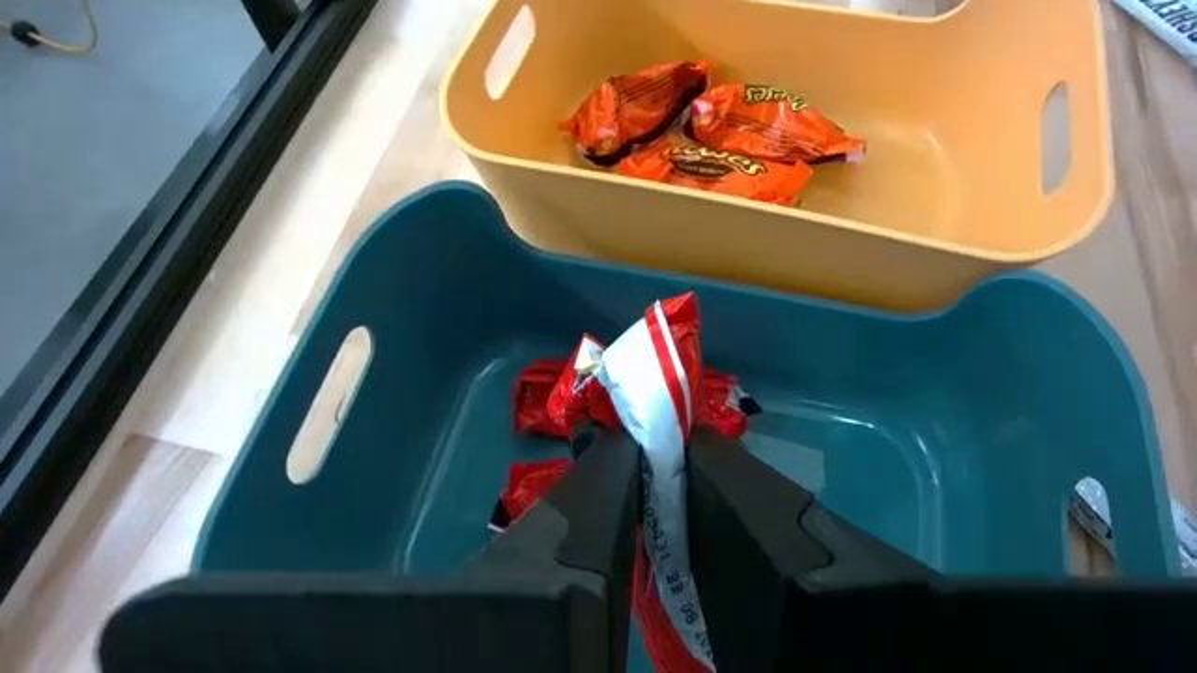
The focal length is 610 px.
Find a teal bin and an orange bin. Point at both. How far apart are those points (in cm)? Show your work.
Teal bin: pixel (941, 419), depth ≈ 20.0 cm
Orange bin: pixel (966, 86), depth ≈ 24.6 cm
Difference across the image ≈ 13.6 cm
Depth difference = 24.6 - 20.0 = 4.6 cm
Total distance = √(difference across the image² + depth difference²) = √(13.6² + 4.6²) = 14.4 cm
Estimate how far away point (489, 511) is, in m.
0.211
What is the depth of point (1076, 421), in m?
0.151
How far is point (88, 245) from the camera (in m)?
1.480
